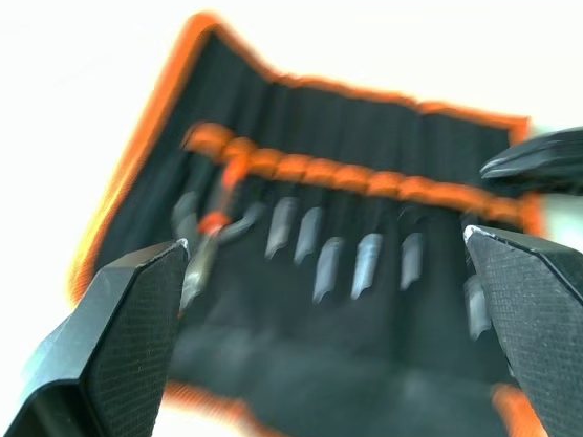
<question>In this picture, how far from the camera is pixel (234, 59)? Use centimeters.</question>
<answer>23.9 centimeters</answer>
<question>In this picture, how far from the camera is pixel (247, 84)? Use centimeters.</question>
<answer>23.6 centimeters</answer>
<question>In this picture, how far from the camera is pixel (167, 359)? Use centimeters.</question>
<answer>9.0 centimeters</answer>
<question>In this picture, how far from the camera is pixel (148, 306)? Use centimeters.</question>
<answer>7.7 centimeters</answer>
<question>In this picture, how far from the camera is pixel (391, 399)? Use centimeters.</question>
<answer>16.9 centimeters</answer>
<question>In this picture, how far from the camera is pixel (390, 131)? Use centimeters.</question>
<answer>23.2 centimeters</answer>
